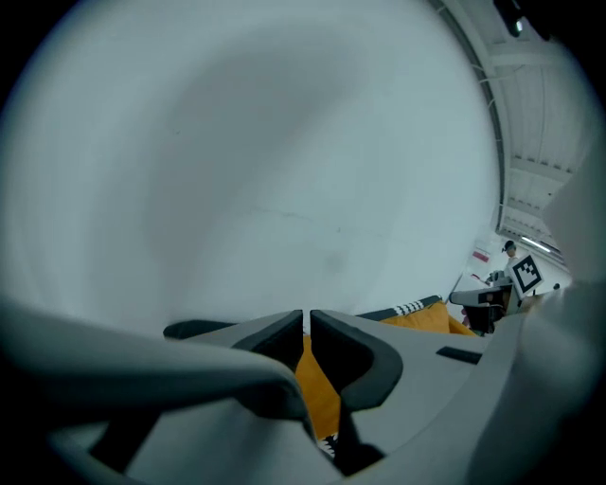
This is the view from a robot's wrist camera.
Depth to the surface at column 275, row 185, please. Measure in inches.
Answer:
It's 8.9 in away.
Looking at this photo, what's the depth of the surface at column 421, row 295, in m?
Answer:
About 0.651 m from the camera.
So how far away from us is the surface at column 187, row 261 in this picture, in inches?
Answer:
The surface at column 187, row 261 sits about 8.6 in away.
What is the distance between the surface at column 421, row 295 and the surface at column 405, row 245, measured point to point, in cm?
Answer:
About 50.3 cm apart.
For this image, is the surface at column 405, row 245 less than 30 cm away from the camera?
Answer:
No
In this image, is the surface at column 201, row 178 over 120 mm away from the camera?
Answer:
Yes
